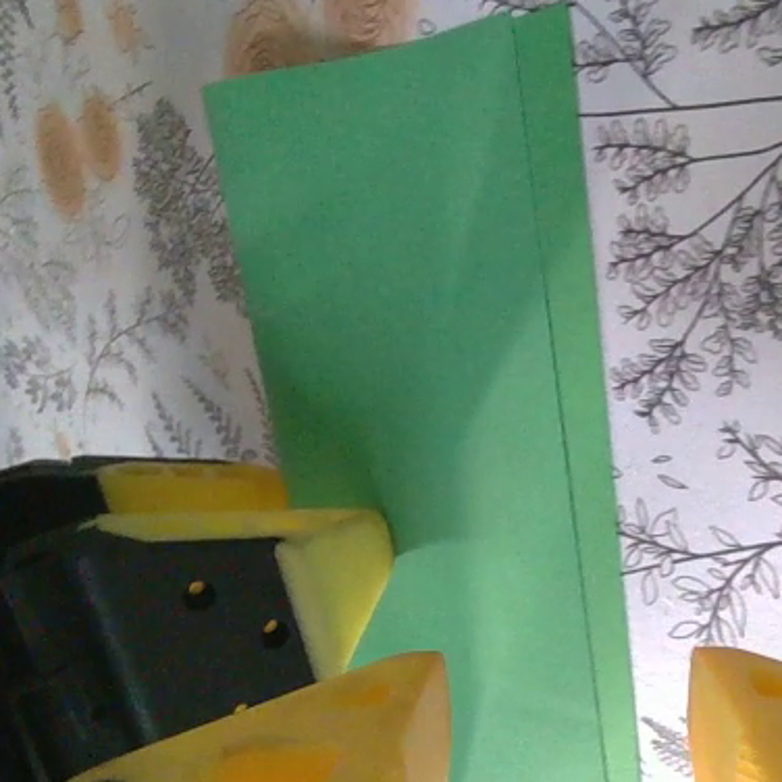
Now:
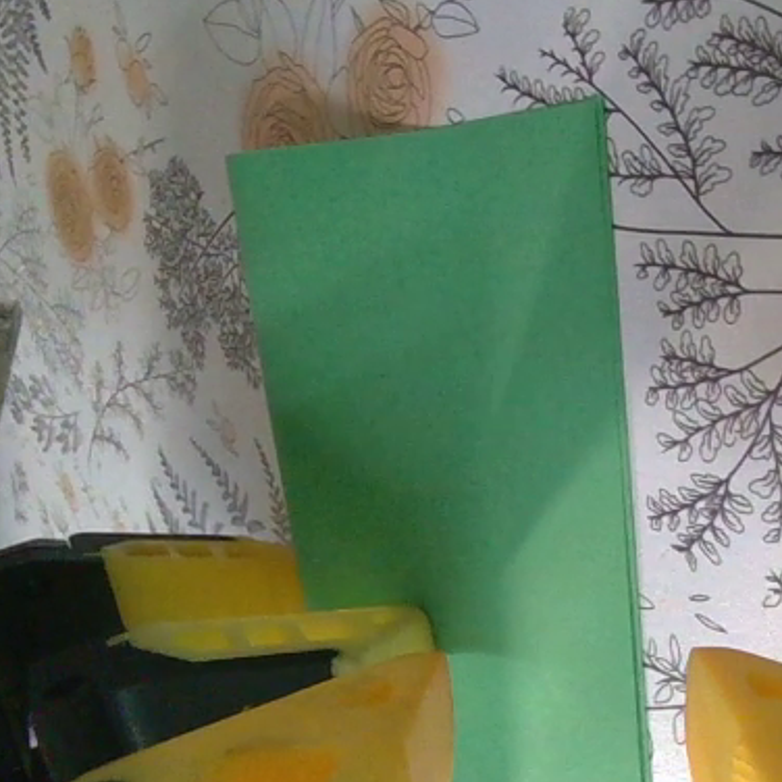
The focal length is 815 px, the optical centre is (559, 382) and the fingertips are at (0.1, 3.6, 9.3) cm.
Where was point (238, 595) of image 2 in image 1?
[213, 502]
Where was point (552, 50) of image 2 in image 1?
out of view
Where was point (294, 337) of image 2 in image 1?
[274, 255]
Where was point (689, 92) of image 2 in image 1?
out of view
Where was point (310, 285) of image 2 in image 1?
[289, 203]
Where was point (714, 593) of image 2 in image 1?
[675, 452]
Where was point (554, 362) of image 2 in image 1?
[524, 251]
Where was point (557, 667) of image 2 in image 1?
[522, 549]
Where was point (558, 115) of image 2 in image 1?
[520, 15]
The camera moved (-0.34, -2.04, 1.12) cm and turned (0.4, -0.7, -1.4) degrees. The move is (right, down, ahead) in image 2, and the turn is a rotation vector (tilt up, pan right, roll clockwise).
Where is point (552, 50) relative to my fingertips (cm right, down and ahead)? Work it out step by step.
In image 1: out of view, so can't triangulate
Depth by eye ≈ 13.0 cm
Right of the camera = (x - centre x) · depth / focal length = (552 - 559) · 13.0 / 815 = -0.1 cm
Down from the camera = (y - centre y) · depth / focal length = (50 - 382) · 13.0 / 815 = -5.3 cm
Offset = (right, down, depth) - fingertips = (-0.1, -5.3, 13.0) - (0.1, 3.6, 9.3) = (-0.2, -8.9, 3.7) cm
If I closed now, would that point be between the fingertips? no
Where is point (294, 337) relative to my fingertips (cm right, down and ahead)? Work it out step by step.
In image 1: (274, 255)
Lens distortion: small
Corrected for the turn = (274, 255) rotated by (-0.4, 0.7, 1.4) degrees = (289, 255)
Parallax in y = 255 - 337 = -82 px
Pixels from centre = 255 - 382 = -127 px
Depth = (focal length · move down - pixels from centre · move ahead) / parallax = (815 · (-2.04) - (-127) · 1.12) / (-82) = (-1662.6 - (-142.24)) / (-82) = -1520.36 / (-82) = 18.5 cm
Right of the camera = (x - centre x) · depth / focal length = (294 - 559) · 18.5 / 815 = -6.0 cm
Down from the camera = (y - centre y) · depth / focal length = (337 - 382) · 18.5 / 815 = -1.0 cm
Offset = (right, down, depth) - fingertips = (-6.0, -1.0, 18.5) - (0.1, 3.6, 9.3) = (-6.1, -4.6, 9.2) cm
If I closed now, would that point be between the fingertips? no
